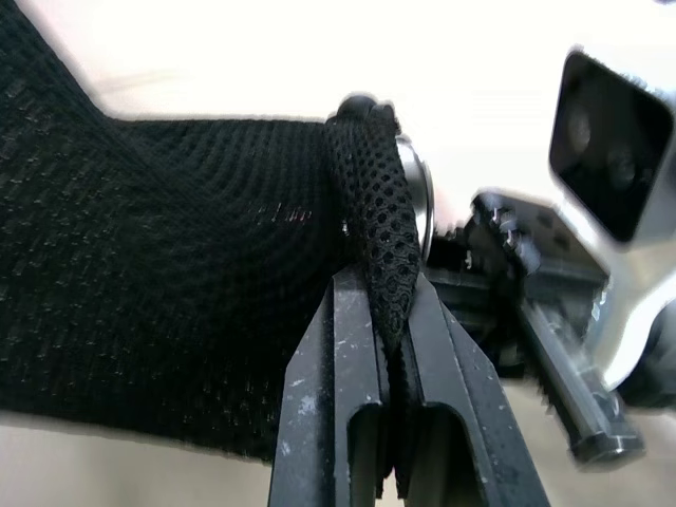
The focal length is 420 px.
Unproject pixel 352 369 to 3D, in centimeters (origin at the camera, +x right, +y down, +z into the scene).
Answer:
(0.2, 1.6, 6.1)

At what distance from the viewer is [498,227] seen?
0.390ft

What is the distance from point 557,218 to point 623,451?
0.065 meters

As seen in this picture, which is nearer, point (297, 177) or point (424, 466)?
point (424, 466)

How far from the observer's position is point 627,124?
8.8 cm

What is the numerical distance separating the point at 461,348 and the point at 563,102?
0.253ft

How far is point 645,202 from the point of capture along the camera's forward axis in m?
0.091

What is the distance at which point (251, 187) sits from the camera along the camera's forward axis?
0.395 feet

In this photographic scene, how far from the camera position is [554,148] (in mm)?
111

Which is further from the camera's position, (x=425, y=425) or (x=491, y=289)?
(x=491, y=289)

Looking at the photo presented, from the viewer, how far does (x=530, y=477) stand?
5.0cm

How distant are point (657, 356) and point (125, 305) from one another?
143 mm

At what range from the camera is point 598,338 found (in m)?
0.115

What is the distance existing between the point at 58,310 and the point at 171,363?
0.080 ft

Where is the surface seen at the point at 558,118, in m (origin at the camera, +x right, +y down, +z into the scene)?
(0.058, -0.037, 0.108)

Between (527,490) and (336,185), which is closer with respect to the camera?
(527,490)

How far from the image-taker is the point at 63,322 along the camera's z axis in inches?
3.22
